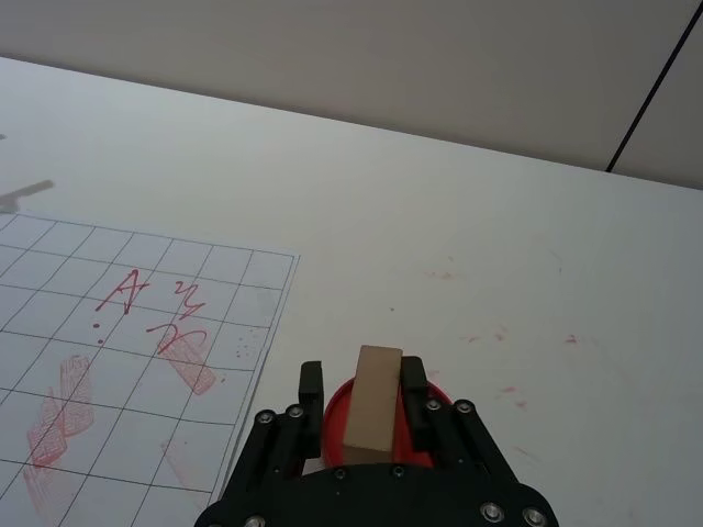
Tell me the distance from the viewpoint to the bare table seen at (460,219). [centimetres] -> approximately 33.7 cm
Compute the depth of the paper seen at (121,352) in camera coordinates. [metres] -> approximately 0.233 m
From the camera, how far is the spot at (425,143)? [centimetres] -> approximately 40.7 cm
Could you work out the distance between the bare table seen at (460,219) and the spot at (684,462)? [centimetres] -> approximately 20.1 cm
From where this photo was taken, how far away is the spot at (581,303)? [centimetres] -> approximately 29.3 cm
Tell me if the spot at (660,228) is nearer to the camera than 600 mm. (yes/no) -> yes
